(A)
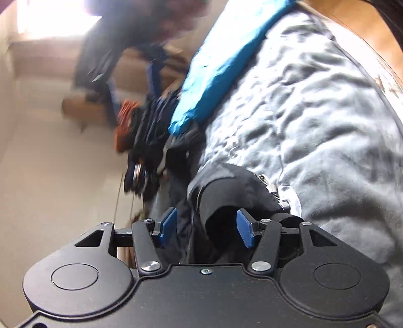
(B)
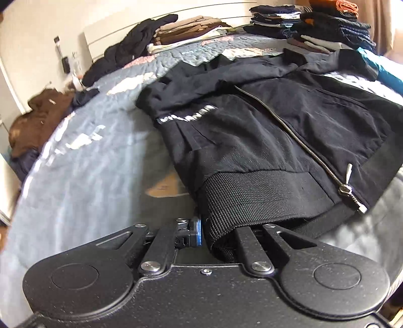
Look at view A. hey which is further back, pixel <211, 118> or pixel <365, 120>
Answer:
My answer is pixel <211, 118>.
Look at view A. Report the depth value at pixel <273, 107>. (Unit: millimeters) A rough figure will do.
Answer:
I'd estimate 281 mm.
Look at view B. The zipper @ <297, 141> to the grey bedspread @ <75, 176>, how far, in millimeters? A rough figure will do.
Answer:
Close to 410 mm.
